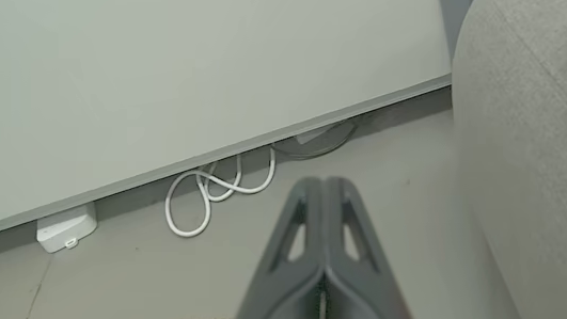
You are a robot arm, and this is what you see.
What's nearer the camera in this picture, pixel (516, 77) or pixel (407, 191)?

That's pixel (516, 77).

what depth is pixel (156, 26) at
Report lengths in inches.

The camera is 27.5 inches from pixel (156, 26).

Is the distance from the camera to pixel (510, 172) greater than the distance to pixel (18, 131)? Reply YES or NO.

NO

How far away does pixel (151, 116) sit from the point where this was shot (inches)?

Depth: 30.9 inches.

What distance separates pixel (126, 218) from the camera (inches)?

Roughly 36.0 inches from the viewpoint.

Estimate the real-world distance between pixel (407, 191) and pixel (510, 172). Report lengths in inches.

Around 15.9 inches, point to point.

